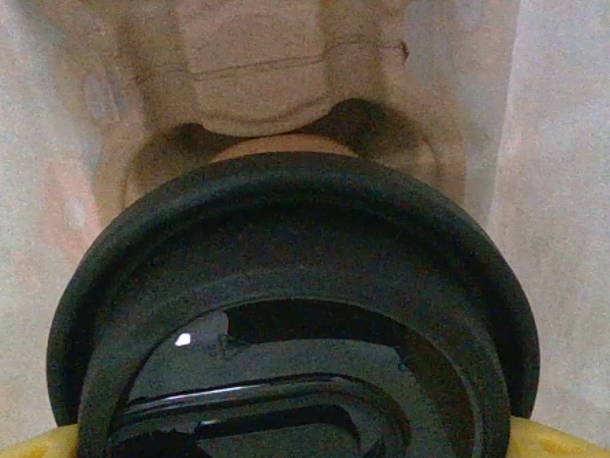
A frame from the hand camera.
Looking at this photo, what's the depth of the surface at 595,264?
0.21 meters
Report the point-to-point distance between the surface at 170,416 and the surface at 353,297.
0.03 meters
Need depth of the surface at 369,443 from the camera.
0.08 meters
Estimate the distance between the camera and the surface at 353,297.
0.07 meters
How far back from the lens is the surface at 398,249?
0.08 meters
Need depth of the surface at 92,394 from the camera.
0.08 meters
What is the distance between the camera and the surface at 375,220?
0.09 meters
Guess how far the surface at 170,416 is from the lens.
0.08 meters
